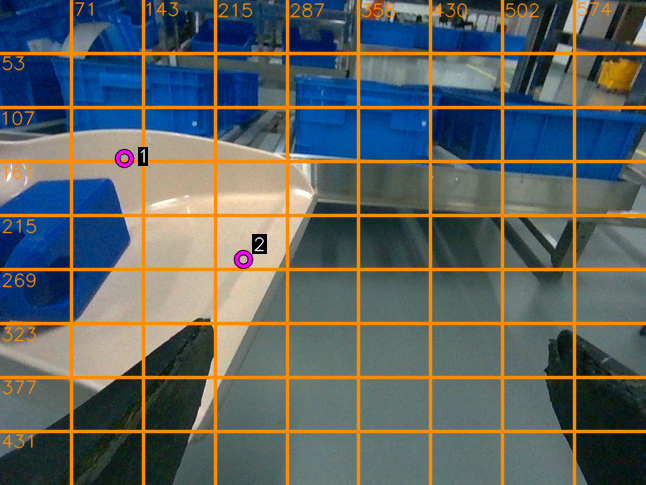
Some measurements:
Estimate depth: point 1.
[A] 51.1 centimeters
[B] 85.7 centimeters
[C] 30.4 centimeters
C
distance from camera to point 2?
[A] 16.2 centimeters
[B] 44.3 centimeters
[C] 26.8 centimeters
C
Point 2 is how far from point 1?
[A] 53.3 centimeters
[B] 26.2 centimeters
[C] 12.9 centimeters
C
